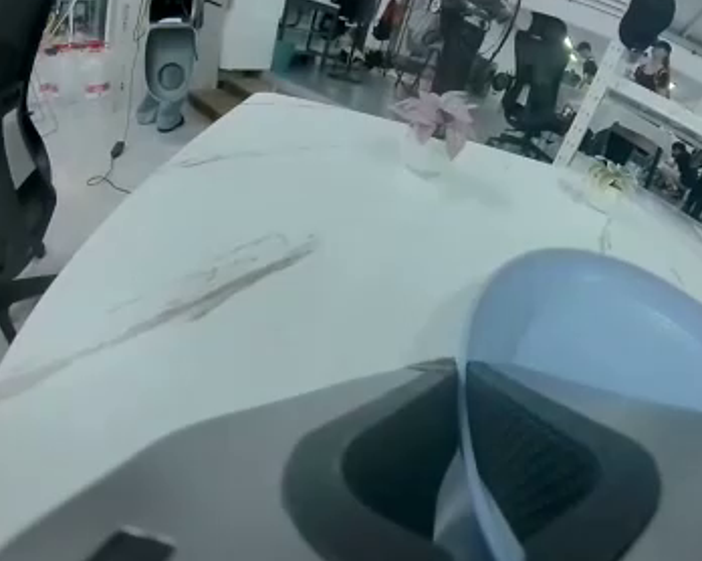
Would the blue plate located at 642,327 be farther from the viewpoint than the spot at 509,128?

No

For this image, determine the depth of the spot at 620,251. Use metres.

0.251

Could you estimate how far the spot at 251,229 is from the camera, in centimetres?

18.9

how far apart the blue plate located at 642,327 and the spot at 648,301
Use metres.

0.022

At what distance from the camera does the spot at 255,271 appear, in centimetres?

16.6

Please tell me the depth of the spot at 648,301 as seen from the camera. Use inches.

5.9

